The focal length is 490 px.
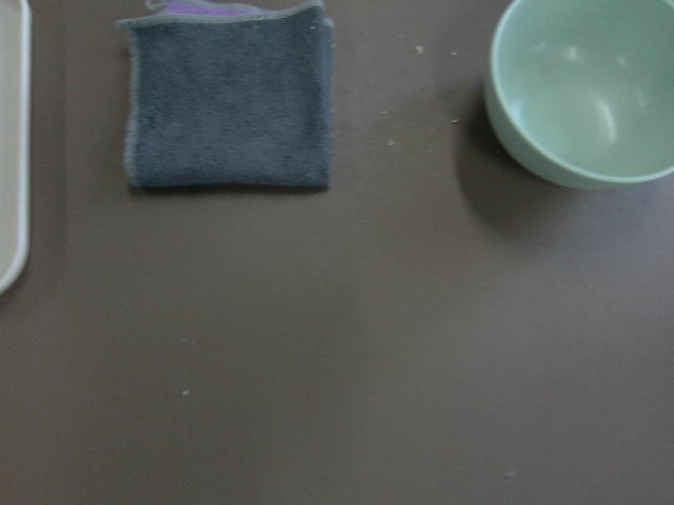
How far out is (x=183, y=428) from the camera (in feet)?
0.888

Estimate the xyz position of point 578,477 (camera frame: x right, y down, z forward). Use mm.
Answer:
(138, 130, 279)

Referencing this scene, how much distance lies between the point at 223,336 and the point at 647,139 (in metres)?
0.285

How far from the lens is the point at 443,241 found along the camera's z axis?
305 mm

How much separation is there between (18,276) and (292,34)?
0.224 metres

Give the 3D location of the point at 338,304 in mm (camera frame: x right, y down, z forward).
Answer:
(0, 32, 292)

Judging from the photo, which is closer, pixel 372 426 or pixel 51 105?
pixel 372 426

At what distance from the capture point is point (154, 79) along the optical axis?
30.7 centimetres

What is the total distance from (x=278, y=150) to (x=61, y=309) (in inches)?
6.17

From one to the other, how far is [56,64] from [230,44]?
4.44 inches

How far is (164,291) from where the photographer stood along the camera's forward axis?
0.941 ft

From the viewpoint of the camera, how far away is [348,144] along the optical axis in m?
0.315

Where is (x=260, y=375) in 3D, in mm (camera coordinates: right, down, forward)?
(-45, 71, 280)

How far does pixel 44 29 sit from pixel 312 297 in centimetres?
25.0

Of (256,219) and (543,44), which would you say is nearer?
(256,219)

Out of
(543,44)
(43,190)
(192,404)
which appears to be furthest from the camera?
(543,44)

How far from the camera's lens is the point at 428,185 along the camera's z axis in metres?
0.313

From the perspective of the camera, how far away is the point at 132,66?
31.0 cm

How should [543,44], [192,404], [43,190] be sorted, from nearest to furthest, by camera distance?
[192,404] → [43,190] → [543,44]

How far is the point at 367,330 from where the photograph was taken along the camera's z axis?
29.0 centimetres

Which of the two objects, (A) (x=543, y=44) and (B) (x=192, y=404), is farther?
(A) (x=543, y=44)

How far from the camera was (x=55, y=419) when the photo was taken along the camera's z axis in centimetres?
26.7

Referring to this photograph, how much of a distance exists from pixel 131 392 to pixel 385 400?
0.473 feet
